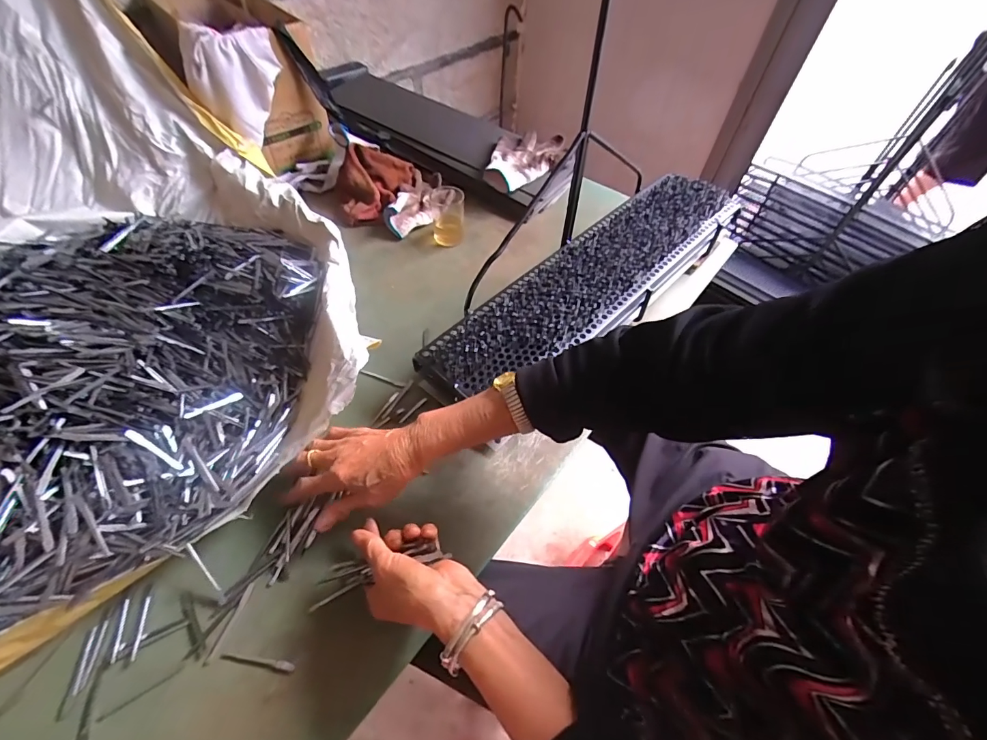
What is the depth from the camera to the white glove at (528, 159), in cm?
84.4
